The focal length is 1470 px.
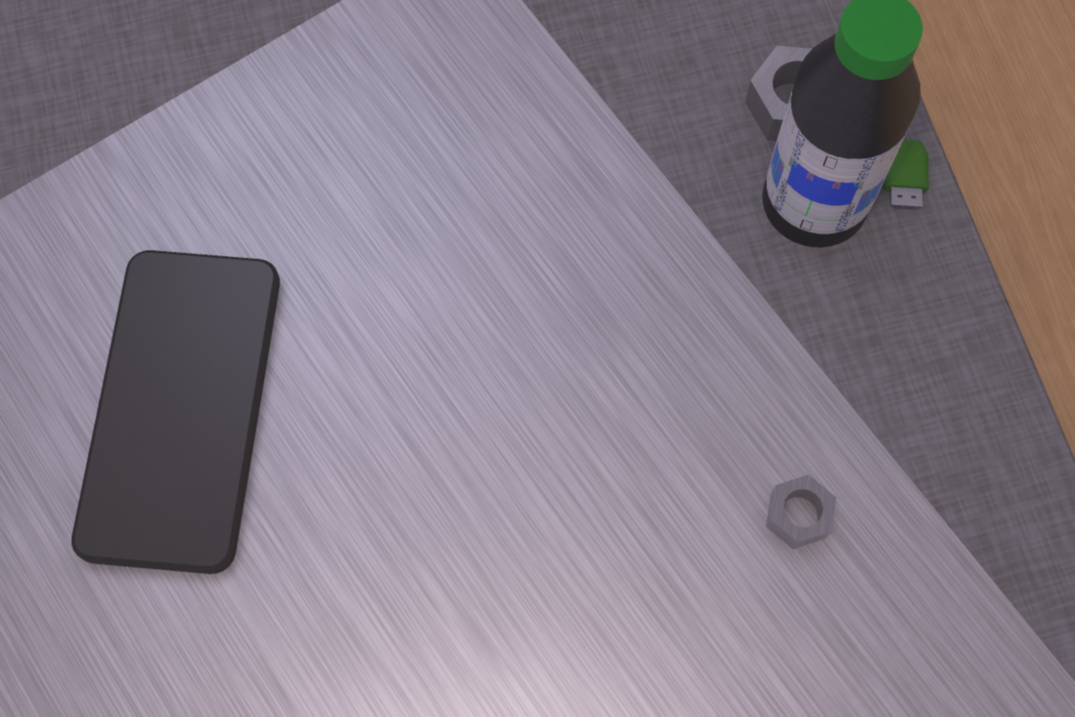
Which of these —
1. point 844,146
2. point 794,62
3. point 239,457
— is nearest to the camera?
point 844,146

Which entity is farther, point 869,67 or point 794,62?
point 794,62

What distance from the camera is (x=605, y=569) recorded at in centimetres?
61.7

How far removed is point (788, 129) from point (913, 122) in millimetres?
112

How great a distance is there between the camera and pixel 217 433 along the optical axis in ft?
2.066

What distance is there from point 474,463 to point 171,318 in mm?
149

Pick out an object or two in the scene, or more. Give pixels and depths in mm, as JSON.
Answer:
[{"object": "plug", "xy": [908, 176], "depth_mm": 669}, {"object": "nut", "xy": [808, 493], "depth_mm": 617}]

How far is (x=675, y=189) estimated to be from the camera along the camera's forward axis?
26.66 inches

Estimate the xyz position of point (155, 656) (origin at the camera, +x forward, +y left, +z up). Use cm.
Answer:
(60.6, 15.7, -12.3)

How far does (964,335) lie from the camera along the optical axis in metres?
0.651

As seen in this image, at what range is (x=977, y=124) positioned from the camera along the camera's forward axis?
1581 mm

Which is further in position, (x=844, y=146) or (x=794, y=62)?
(x=794, y=62)

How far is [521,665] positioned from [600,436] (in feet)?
0.340

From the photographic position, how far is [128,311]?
649 millimetres

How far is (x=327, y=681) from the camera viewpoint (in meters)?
0.602

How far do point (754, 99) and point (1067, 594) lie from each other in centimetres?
25.7

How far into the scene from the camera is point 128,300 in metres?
0.651

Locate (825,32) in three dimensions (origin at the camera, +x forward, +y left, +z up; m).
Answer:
(0.705, -0.138, 0.157)
